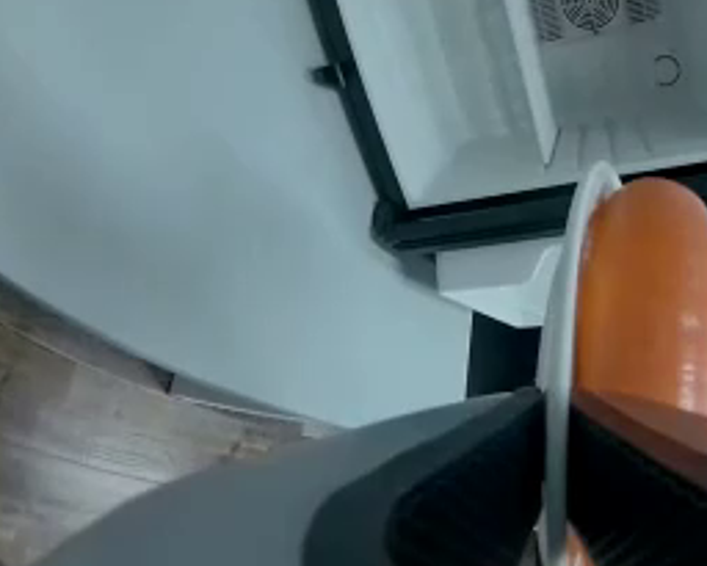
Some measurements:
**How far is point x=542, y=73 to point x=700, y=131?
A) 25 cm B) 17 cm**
A

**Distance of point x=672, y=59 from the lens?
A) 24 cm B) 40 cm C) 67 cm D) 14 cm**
B

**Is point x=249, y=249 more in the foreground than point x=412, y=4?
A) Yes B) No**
A

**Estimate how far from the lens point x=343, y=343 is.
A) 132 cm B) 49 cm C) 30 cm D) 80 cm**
B

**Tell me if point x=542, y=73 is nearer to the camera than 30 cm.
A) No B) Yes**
A

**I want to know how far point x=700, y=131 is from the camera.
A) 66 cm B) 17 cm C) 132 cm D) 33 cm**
D

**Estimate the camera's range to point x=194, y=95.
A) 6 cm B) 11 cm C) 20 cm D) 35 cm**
D

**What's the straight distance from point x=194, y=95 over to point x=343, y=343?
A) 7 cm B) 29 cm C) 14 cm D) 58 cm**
B

